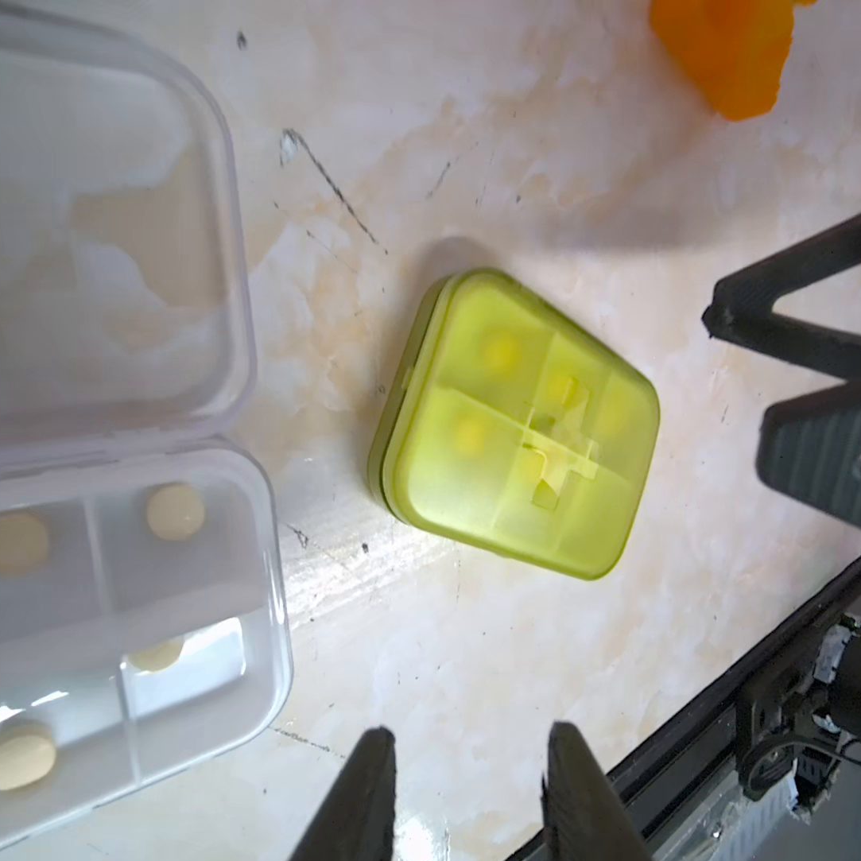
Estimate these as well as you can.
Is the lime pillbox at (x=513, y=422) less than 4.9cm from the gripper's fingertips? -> No
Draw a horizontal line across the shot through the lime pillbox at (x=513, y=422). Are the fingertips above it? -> No
